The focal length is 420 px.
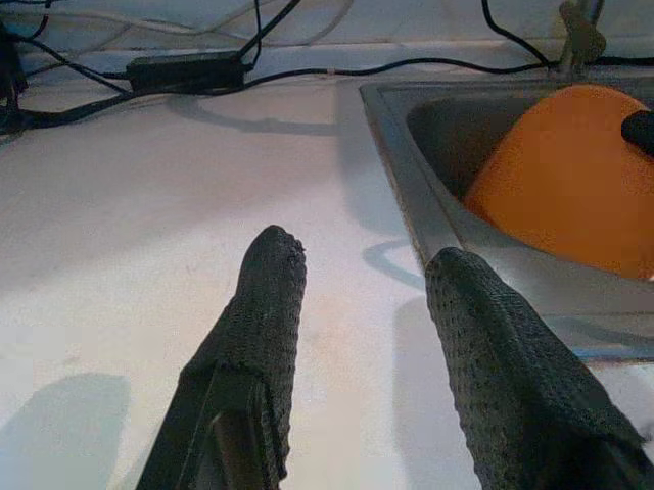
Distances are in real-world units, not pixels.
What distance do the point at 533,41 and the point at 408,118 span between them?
0.833ft

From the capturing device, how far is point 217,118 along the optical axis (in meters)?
0.387

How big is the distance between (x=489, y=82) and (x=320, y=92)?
0.203 m

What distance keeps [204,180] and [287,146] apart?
0.265 ft

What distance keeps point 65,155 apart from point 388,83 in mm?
335

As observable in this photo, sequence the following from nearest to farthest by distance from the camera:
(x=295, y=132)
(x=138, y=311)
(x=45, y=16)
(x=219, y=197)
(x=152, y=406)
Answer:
(x=152, y=406) → (x=138, y=311) → (x=219, y=197) → (x=295, y=132) → (x=45, y=16)

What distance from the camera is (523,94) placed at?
463 mm

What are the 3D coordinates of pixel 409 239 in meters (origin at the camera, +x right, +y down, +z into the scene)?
(0.042, -0.007, 0.218)

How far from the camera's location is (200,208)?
247mm

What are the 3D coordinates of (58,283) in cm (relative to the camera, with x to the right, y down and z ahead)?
(-13.1, 1.5, 19.4)

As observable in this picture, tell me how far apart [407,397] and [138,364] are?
0.102 metres

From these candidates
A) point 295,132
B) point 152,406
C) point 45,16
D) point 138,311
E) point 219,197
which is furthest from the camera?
point 45,16

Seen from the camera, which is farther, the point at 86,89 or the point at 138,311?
the point at 86,89

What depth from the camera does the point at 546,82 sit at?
47.4 centimetres

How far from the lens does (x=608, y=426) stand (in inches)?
2.14

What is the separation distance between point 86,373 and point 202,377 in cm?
11.9

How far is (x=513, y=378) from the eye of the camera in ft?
0.201

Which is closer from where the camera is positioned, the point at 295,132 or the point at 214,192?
the point at 214,192

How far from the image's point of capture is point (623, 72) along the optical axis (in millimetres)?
510

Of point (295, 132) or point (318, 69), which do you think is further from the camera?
point (318, 69)

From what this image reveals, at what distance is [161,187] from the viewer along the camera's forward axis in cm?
27.4

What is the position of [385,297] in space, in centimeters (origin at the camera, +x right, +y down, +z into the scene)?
(2.4, 2.0, 18.2)

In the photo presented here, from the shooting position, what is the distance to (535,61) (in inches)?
20.23
